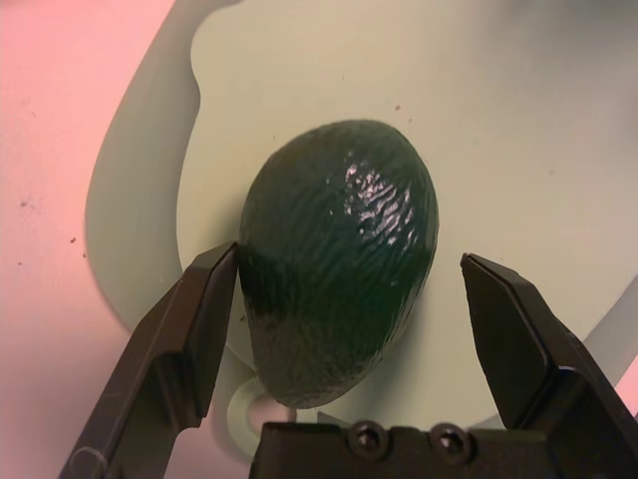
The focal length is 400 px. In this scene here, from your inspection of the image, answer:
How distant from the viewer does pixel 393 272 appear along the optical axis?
109 mm

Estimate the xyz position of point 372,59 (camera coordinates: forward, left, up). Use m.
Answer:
(0.161, -0.022, 0.075)

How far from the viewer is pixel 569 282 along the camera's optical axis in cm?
16.1

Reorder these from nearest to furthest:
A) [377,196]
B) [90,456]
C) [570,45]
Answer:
1. [90,456]
2. [377,196]
3. [570,45]

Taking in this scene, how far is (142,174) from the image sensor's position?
17.1cm

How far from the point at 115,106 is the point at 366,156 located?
12.3 cm

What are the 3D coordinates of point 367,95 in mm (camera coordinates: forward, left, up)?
(162, -20, 60)

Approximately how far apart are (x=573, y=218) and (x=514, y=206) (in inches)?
0.96

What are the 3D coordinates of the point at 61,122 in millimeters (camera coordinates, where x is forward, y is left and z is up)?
(166, 110, 51)

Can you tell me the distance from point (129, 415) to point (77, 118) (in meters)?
0.149

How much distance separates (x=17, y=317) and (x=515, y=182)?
0.741 ft

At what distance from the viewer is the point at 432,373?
16.6 centimetres

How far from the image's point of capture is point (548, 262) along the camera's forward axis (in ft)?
0.528

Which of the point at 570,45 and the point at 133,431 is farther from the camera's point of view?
the point at 570,45

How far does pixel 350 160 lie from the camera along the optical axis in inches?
4.20

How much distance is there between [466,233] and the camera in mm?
163

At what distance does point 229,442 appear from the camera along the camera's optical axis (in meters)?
0.172

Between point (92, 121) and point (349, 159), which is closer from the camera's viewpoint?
point (349, 159)

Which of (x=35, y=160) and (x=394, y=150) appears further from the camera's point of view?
(x=35, y=160)

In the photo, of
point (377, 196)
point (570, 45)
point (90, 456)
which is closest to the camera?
point (90, 456)

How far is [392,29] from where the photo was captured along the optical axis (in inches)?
6.28

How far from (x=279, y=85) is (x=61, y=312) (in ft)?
0.461

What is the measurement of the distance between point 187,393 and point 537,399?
0.246 ft
